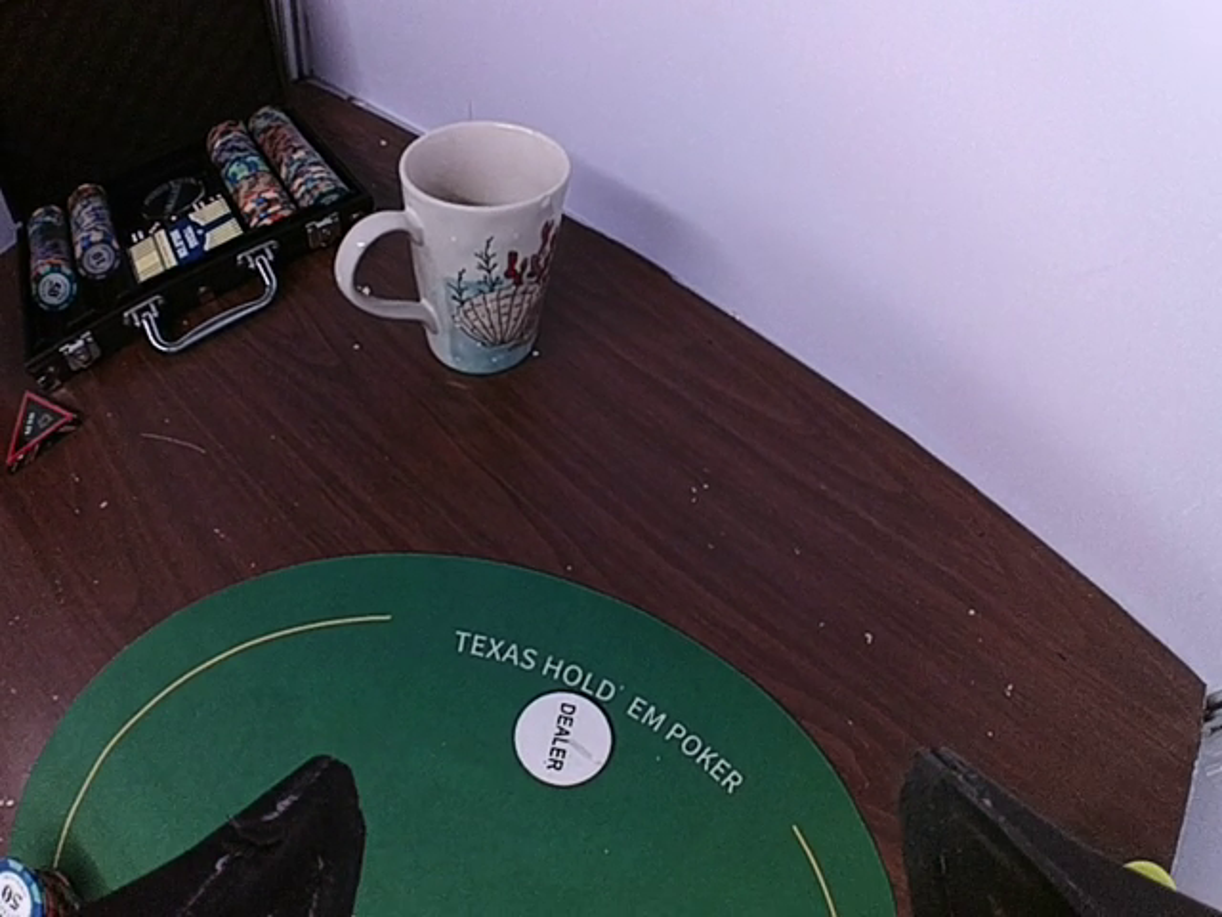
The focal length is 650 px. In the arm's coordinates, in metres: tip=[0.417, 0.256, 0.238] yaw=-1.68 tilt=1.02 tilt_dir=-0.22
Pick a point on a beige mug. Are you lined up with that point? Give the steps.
Beige mug: at (485, 182)
Where the gripper would land if lowered vertically: (549, 830)
Gap right in the image ~ -0.063 m
Gap up in the image ~ 0.332 m
Image right, in the arm's axes = (cos(yaw), sin(yaw)) = (cos(-1.68), sin(-1.68)) = (-0.109, -0.994)
Image up, in the arm's axes = (-sin(yaw), cos(yaw)) = (0.994, -0.109)
Move = gap right * image right + gap up * image up = -0.063 * (-0.109, -0.994) + 0.332 * (0.994, -0.109) = (0.337, 0.026) m
Goal = tip + move = (0.417, 0.256) + (0.337, 0.026) = (0.754, 0.282) m
Length of the move = sqrt(0.337**2 + 0.026**2) = 0.338 m
Lined up (within 0.02 m)? 0.338 >= 0.02, so no
